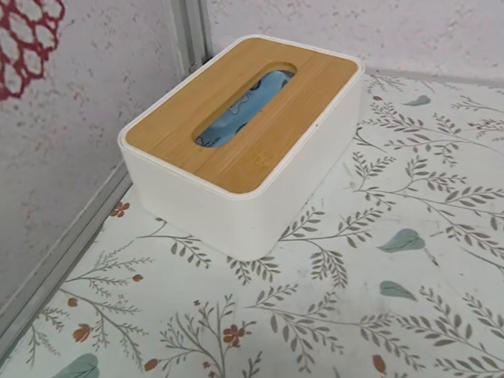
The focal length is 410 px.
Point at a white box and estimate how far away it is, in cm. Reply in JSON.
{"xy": [242, 135], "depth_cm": 27.9}
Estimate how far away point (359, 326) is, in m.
0.243
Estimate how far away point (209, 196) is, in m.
0.250
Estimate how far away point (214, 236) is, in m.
0.279
